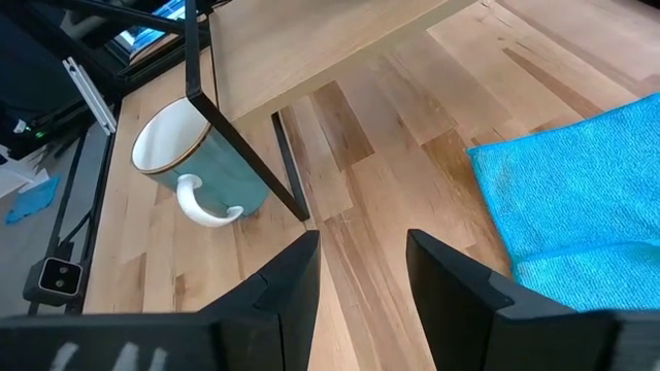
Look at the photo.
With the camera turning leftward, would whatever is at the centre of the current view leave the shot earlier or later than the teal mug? Earlier
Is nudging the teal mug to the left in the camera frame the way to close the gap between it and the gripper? No
